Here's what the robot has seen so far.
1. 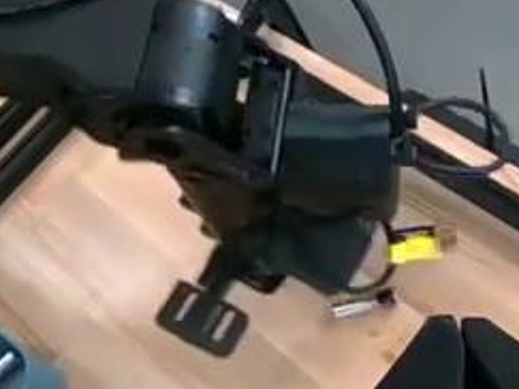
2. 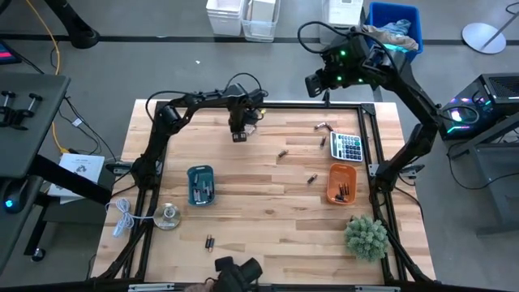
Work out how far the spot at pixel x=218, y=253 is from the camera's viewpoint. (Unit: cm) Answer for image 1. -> The camera sees the spot at pixel x=218, y=253 at a depth of 48.9 centimeters.
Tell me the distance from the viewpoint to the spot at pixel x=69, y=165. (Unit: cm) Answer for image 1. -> The spot at pixel x=69, y=165 is at a depth of 71.9 centimeters.
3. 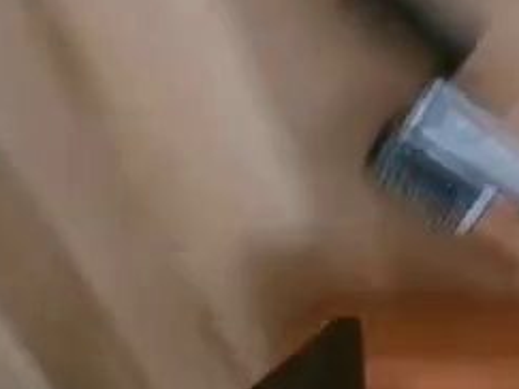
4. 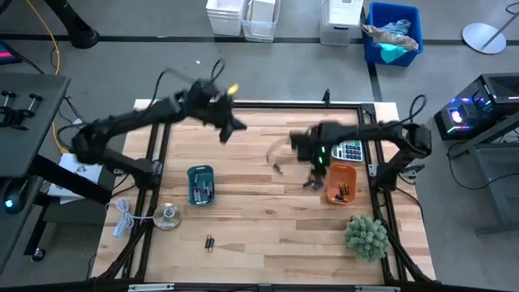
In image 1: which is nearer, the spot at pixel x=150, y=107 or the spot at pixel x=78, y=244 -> Of the spot at pixel x=150, y=107 and the spot at pixel x=78, y=244, nearest the camera position is the spot at pixel x=150, y=107.
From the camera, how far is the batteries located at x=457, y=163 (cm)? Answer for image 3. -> The distance from the camera to the batteries located at x=457, y=163 is 17.8 centimeters.
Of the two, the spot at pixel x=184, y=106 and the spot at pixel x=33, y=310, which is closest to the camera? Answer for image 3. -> Of the spot at pixel x=184, y=106 and the spot at pixel x=33, y=310, the camera is closer to the spot at pixel x=184, y=106.
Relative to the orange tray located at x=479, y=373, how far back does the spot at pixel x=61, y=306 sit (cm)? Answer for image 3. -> How much farther the spot at pixel x=61, y=306 is than the orange tray located at x=479, y=373 from the camera: 7.0 centimeters.
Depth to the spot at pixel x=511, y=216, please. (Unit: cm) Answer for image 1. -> The spot at pixel x=511, y=216 has a depth from the camera of 51.0 centimeters.
